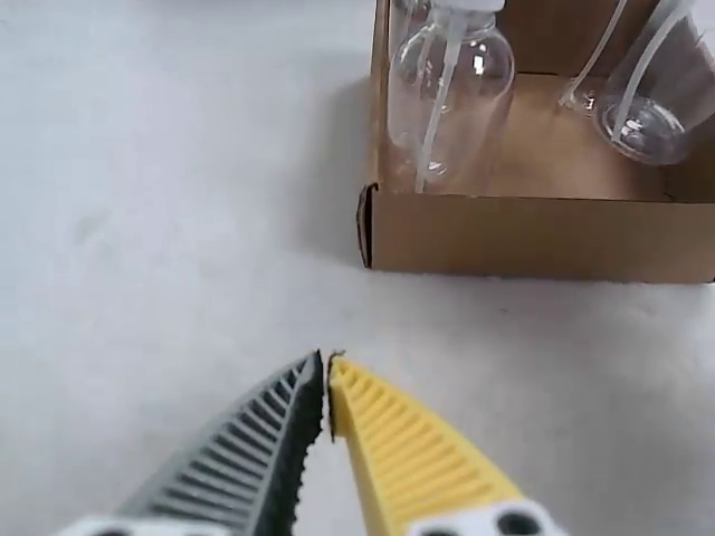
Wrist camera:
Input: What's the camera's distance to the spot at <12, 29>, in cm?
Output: The camera is 39.0 centimeters from the spot at <12, 29>.
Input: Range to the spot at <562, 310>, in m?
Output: It's about 0.214 meters away.
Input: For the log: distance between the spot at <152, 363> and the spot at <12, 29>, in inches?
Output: Looks like 13.4 inches.
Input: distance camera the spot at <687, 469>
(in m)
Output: About 0.176 meters from the camera.
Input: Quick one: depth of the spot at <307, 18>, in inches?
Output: Somewhere near 15.1 inches.
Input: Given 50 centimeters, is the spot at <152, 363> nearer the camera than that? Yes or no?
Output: yes
